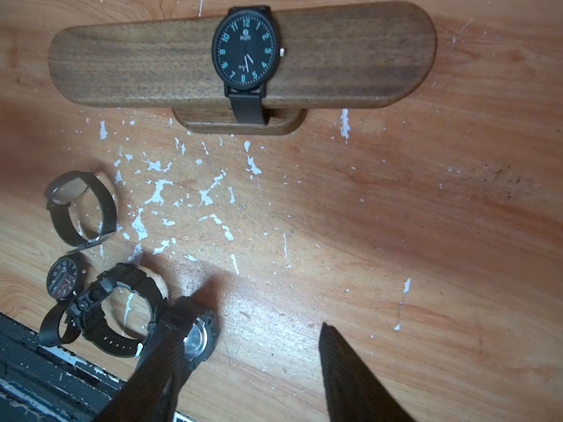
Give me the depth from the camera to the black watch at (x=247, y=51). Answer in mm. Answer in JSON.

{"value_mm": 132}

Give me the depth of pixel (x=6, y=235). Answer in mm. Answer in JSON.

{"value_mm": 245}

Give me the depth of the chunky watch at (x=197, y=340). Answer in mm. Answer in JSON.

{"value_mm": 199}

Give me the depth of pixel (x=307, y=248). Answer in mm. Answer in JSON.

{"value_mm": 218}

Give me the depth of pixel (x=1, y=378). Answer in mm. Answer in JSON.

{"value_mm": 242}

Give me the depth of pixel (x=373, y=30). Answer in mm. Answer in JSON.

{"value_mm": 133}

